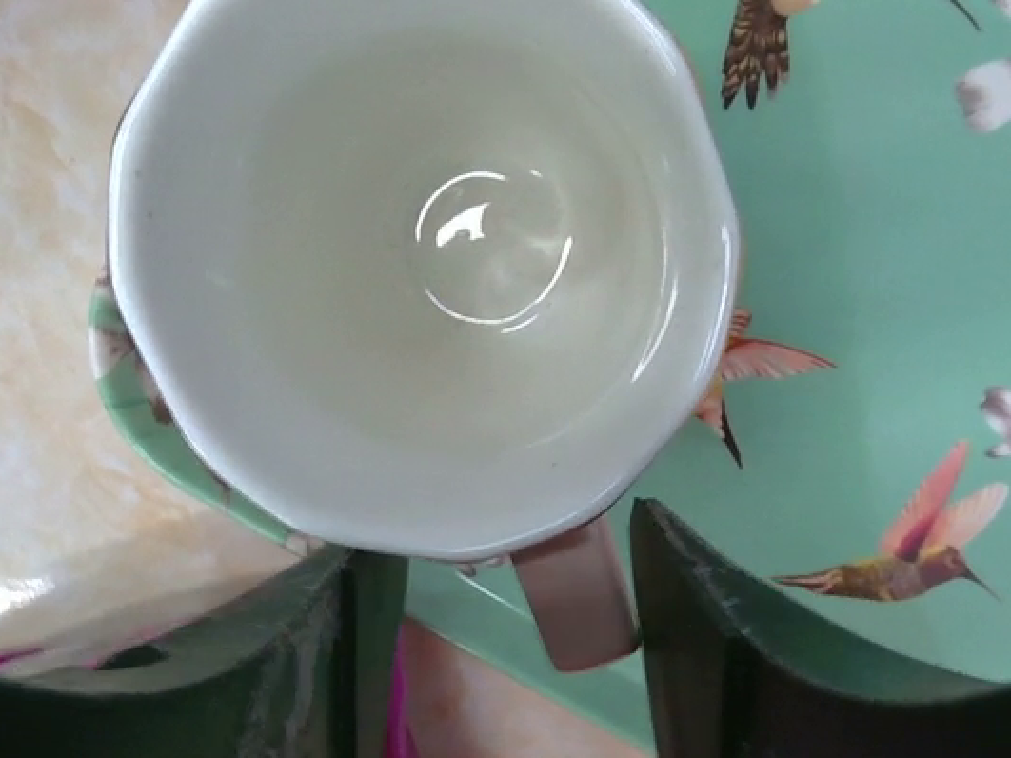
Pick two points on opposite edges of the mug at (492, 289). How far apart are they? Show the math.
True span ≈ 8.1 cm
Endpoints: (111, 180), (718, 355)
Apparent span = √((718 − 111)² + (355 − 180)²) = 632 px
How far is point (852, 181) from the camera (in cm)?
20.1
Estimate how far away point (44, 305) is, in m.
0.215
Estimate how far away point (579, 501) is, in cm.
10.4
